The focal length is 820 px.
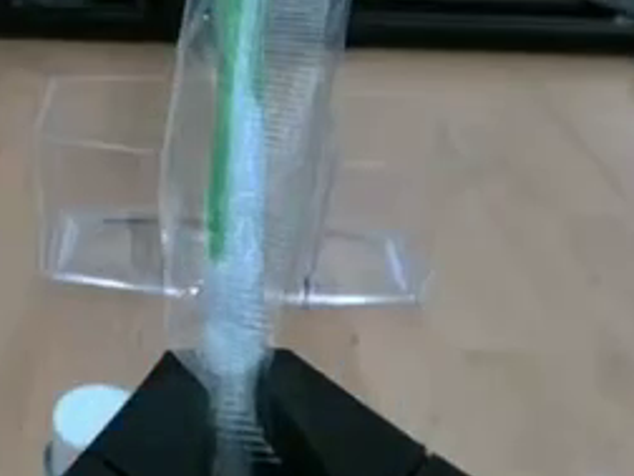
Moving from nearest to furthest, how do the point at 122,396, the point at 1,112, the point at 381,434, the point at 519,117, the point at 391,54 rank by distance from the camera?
the point at 381,434 < the point at 122,396 < the point at 1,112 < the point at 519,117 < the point at 391,54

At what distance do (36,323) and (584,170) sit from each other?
337 millimetres

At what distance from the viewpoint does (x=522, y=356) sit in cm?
38.0

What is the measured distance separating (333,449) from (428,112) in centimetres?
48.6

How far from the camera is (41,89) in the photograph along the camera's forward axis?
0.50 m

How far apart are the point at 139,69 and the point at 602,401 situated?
1.120 ft

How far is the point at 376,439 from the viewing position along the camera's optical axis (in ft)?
0.26

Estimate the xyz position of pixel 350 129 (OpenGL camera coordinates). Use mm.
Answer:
(18, 66, -516)

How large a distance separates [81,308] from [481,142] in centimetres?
28.2

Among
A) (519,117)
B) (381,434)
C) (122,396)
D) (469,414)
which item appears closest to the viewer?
(381,434)

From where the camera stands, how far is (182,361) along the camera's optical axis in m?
0.10

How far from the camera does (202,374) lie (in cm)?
9.4

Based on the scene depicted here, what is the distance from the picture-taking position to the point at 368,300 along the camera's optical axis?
386 mm

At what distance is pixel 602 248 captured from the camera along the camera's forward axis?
45.8cm

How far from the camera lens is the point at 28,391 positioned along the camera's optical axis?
1.016 ft

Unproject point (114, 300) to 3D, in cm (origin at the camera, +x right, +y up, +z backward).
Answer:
(-9.2, -2.8, -35.9)

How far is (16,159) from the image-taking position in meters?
0.43

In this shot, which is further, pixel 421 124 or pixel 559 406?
pixel 421 124

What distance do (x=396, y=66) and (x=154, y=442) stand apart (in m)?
0.54

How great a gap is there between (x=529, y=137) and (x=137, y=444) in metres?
0.50

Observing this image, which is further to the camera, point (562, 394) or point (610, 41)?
point (610, 41)

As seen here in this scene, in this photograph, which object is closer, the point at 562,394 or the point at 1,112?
the point at 562,394

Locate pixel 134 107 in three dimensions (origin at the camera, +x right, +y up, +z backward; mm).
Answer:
(-113, 81, -495)
